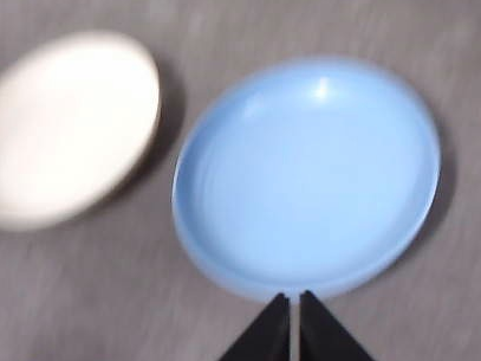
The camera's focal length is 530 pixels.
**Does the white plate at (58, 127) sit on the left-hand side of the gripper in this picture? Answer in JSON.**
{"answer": true}

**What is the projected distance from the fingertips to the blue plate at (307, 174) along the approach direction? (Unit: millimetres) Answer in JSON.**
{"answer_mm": 276}

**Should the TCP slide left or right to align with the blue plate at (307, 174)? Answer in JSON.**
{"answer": "right"}

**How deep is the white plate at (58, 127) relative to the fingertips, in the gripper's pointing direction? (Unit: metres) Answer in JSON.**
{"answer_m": 0.378}

